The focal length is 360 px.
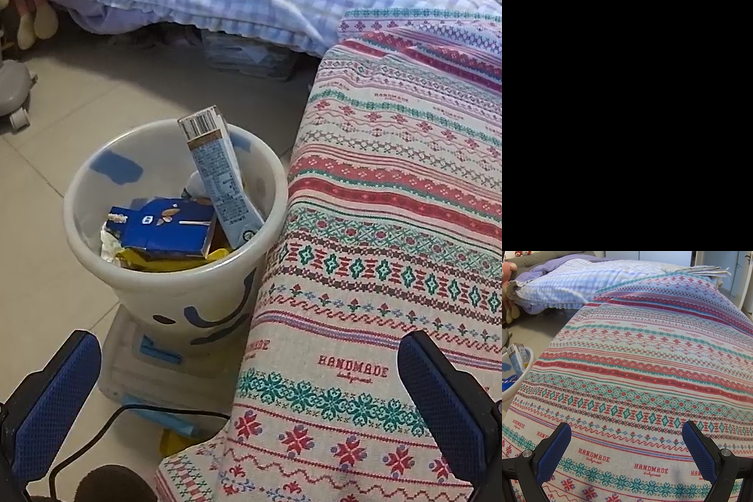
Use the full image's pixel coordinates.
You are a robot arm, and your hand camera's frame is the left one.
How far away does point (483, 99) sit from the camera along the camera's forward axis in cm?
36.3

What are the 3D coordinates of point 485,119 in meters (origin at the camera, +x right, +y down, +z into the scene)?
(0.276, -0.151, 0.335)

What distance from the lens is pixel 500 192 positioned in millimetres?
263

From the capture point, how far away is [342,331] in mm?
197

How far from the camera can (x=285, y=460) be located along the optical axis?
15.5 cm

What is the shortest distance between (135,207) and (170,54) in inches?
35.57

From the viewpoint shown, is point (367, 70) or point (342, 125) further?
point (367, 70)

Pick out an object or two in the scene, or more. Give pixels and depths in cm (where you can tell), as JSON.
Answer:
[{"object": "dark blue carton", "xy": [162, 231], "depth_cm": 28.6}, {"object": "patterned tablecloth", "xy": [466, 217], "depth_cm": 24.3}, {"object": "upright light blue carton", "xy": [218, 170], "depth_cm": 27.3}, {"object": "black cable", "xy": [112, 417]}, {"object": "flat white box", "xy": [140, 363], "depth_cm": 36.8}, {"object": "white plastic trash bin", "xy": [198, 304], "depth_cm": 26.4}]

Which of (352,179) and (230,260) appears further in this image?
(352,179)

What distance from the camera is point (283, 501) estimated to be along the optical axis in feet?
0.47

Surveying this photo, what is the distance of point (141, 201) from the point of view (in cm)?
36.6

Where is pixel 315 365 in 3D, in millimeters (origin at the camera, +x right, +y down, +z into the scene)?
(35, 63, 187)

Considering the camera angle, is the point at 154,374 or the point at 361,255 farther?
the point at 154,374

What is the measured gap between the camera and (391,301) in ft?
0.67

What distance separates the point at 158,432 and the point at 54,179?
57.4cm

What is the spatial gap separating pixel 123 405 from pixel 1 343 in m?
0.32

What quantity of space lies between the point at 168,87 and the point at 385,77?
0.70 meters

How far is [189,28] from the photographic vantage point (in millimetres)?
984
